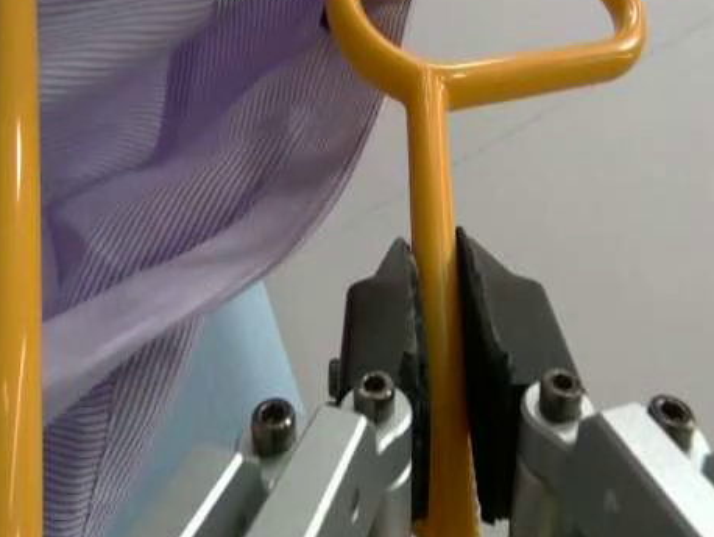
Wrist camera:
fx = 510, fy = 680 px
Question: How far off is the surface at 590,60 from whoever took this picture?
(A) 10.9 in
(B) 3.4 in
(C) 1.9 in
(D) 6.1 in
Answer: D

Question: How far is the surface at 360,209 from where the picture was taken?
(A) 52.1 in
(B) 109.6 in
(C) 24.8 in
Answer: C

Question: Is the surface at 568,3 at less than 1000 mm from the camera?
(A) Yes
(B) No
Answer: A

